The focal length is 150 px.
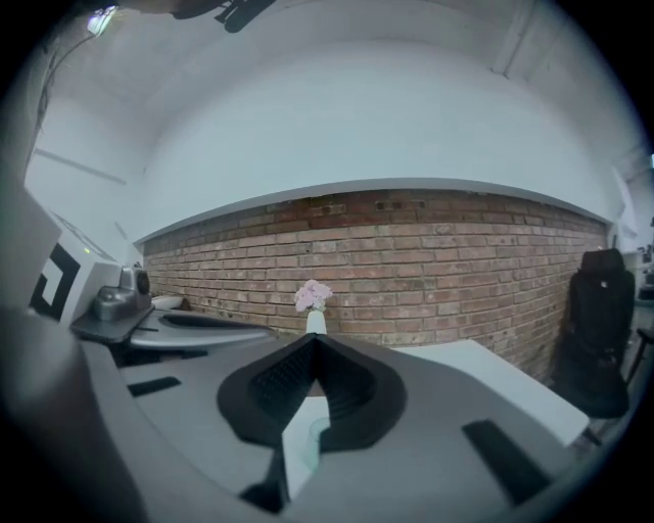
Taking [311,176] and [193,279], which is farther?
[193,279]

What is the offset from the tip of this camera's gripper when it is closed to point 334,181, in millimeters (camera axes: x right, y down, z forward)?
(57, -355, 438)

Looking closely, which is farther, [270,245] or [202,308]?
[202,308]

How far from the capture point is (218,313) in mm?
805

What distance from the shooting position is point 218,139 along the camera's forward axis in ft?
2.305

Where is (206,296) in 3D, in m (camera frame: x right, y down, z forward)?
(-0.724, 0.227, 0.835)

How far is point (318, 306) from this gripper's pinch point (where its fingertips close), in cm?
41.4

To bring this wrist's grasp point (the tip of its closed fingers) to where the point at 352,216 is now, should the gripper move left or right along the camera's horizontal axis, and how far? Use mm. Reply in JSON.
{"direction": "right", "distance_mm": 143}

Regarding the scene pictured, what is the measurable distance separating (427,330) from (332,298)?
0.440 meters

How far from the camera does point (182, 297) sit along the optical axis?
34.80 inches

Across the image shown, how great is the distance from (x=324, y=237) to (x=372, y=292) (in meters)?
0.319

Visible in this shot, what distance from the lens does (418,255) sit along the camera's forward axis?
58.7cm

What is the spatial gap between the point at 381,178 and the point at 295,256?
1.607 feet

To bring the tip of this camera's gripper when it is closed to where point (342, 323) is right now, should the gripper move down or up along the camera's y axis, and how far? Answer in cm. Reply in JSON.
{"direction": "down", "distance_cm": 21.8}

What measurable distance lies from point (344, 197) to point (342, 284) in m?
0.394

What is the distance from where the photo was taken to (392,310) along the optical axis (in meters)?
0.595

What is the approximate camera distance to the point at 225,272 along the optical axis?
808 mm

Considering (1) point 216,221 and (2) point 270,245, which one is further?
(1) point 216,221

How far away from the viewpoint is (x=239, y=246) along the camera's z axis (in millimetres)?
794

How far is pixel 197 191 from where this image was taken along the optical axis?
2.334 ft

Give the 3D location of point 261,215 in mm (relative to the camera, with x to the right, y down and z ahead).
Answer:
(-321, -245, 774)

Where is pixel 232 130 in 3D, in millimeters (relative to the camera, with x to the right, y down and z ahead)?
(-529, -781, 677)

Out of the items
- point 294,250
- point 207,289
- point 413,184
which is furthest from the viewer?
point 207,289

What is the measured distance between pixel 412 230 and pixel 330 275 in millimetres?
406

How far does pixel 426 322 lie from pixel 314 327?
0.475 metres

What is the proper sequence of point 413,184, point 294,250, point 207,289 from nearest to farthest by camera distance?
point 413,184
point 294,250
point 207,289

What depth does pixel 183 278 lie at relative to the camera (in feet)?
2.983
